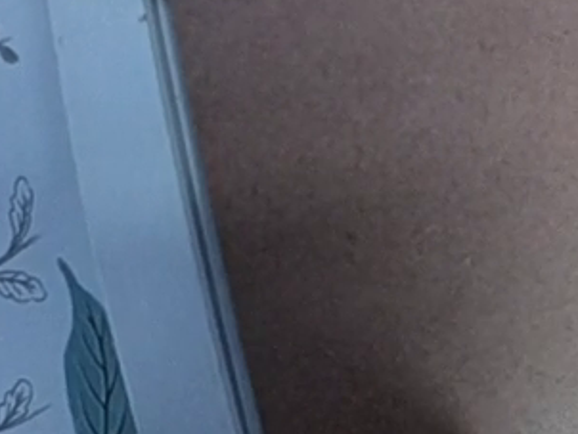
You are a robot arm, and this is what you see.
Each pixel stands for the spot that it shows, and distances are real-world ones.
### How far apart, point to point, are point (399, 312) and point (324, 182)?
Roughly 2.5 cm

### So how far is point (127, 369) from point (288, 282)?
Roughly 3.2 cm

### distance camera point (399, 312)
Roughly 10.6 cm

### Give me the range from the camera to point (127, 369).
Roughly 10.7 cm

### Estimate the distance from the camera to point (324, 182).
Roughly 10.5 cm

